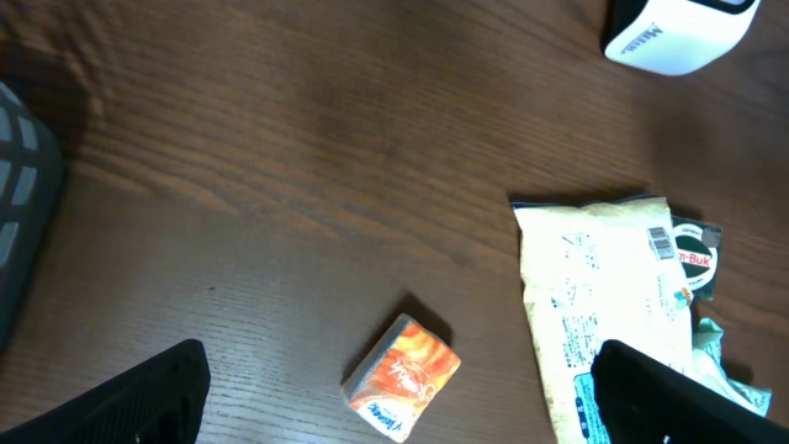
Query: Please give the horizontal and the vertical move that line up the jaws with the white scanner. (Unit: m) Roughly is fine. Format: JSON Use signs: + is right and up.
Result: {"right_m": 0.21, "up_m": 0.07}
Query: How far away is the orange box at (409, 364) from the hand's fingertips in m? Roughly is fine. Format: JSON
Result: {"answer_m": 0.19}
